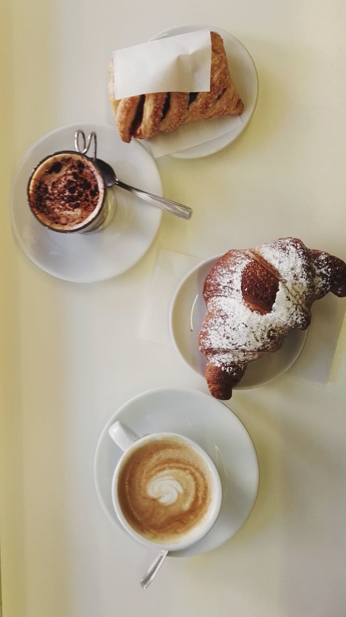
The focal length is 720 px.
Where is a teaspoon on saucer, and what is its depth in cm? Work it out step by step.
Pixel: (116, 182)
Edges: (74, 140), (188, 219)
Size in pixels = √((188 - 74)² + (219 - 140)²) = 139 px
Actual size ≈ 12.7 cm
Distance = focal length × actual size / size in pixels = 720 × 12.7 / 139 = 65.8 cm
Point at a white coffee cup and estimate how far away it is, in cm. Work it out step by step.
Pixel: (129, 449)
Edges: (114, 423), (204, 535)
Size in pixels = √((204 - 114)² + (535 - 423)²) = 144 px
Actual size ≈ 12.4 cm
Distance = focal length × actual size / size in pixels = 720 × 12.4 / 144 = 62.0 cm
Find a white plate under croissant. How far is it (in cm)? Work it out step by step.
Pixel: (195, 316)
Edges: (173, 301), (283, 373)
Size in pixels = √((283 - 173)² + (373 - 301)²) = 131 px
Actual size ≈ 12.1 cm
Distance = focal length × actual size / size in pixels = 720 × 12.1 / 131 = 66.5 cm
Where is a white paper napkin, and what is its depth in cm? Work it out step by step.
Pixel: (316, 332)
Edges: (148, 289), (335, 345)
Size in pixels = √((335 - 148)² + (345 - 289)²) = 195 px
Actual size ≈ 18.3 cm
Distance = focal length × actual size / size in pixels = 720 × 18.3 / 195 = 67.6 cm
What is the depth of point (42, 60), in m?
0.699
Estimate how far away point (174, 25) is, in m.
0.682
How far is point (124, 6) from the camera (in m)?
0.691
